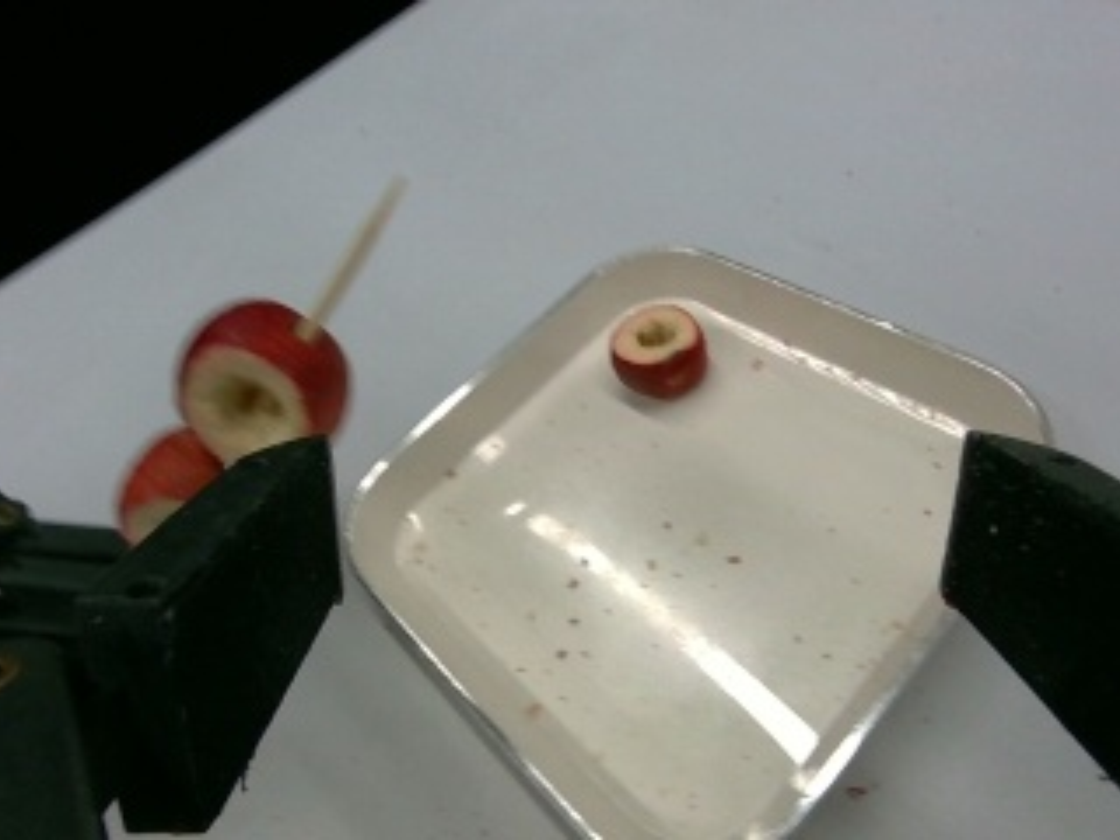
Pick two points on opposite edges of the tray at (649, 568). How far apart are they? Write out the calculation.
Actual size ≈ 15.2 cm
Opposite edges: (492, 737), (900, 329)
Size in the image = √((900 - 492)² + (737 - 329)²) = 577 px
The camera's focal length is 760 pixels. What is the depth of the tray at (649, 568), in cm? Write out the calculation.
Depth = focal length · actual size / size in the image = 760 · 15.2 / 577 = 20.0 cm
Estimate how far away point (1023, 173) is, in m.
0.261
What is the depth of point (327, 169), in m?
0.405
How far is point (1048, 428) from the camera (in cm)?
18.1
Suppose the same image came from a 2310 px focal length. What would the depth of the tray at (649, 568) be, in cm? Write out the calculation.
Depth = focal length · actual size / size in the image = 2310 · 15.2 / 577 = 60.9 cm
